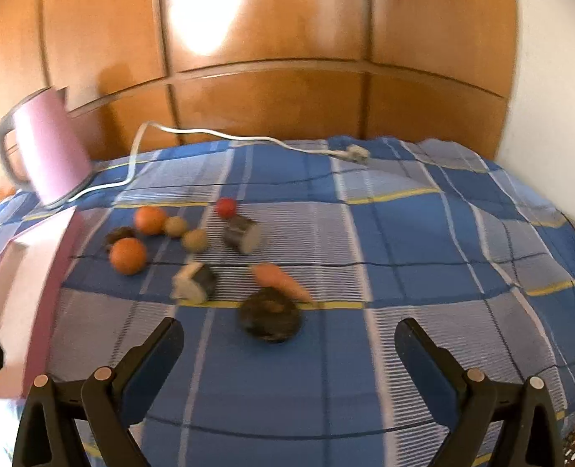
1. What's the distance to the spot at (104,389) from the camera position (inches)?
Approximately 2.0 in
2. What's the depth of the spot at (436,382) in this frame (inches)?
Approximately 2.4 in
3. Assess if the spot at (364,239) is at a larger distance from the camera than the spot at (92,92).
No
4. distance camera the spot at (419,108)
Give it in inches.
Approximately 17.1 in
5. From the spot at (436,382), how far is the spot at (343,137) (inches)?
Approximately 19.3 in
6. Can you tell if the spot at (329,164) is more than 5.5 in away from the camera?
Yes
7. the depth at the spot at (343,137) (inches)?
Approximately 19.1 in
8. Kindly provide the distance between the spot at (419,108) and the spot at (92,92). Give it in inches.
Approximately 28.5 in
